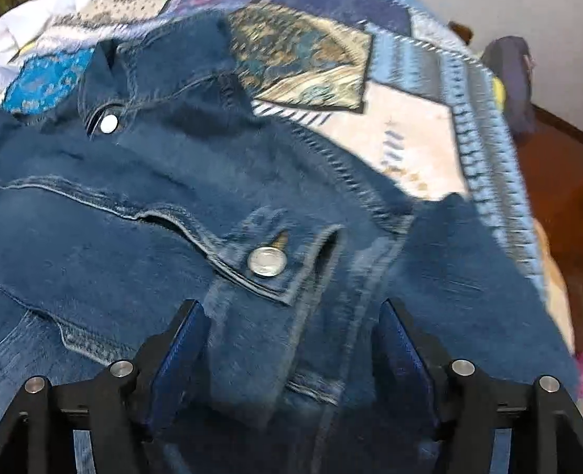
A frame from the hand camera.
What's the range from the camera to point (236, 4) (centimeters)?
Approx. 32.7cm.
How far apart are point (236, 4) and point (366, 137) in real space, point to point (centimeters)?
Approx. 27.0cm.
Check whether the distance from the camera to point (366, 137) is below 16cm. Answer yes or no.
No.
